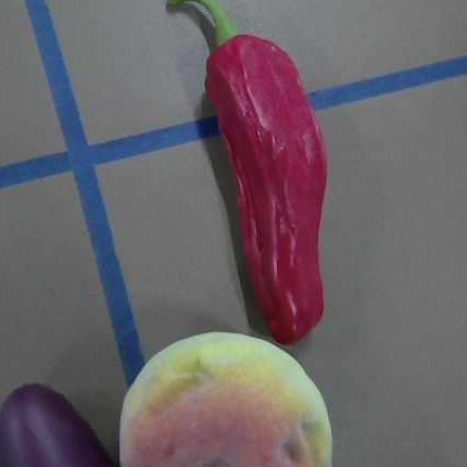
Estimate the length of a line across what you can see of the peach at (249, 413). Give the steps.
Physical size ≈ 7.0 cm
Edge pixels: (126, 397), (329, 424)
Apparent size = √((329 - 126)² + (424 - 397)²) = 205 px
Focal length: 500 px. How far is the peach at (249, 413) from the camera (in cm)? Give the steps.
Distance = focal length · physical size / apparent size = 500 · 7.0 / 205 = 17.1 cm
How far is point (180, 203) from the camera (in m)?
0.237
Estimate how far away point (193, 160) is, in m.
0.241
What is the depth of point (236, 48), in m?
0.220
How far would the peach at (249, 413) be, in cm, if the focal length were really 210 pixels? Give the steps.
Distance = focal length · physical size / apparent size = 210 · 7.0 / 205 = 7.2 cm
